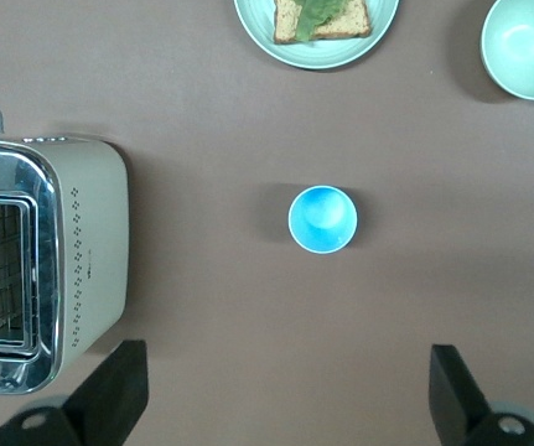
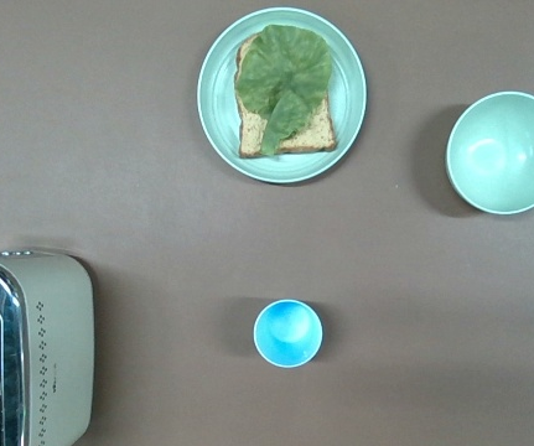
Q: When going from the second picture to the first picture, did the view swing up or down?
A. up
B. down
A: B.
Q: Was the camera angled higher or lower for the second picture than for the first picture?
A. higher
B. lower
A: A.
